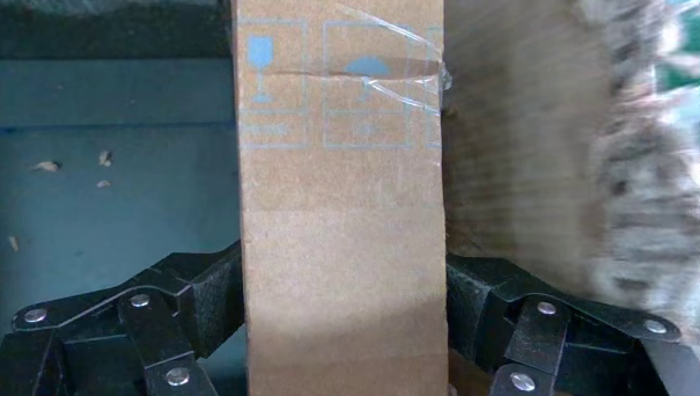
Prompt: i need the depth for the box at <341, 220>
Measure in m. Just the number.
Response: 0.123

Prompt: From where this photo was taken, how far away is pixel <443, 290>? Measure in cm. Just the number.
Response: 12.9

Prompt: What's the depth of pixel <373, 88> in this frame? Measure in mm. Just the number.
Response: 125

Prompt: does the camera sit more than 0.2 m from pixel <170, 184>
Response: Yes.

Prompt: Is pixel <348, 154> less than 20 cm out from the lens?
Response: Yes.

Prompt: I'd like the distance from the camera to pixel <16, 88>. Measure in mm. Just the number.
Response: 289

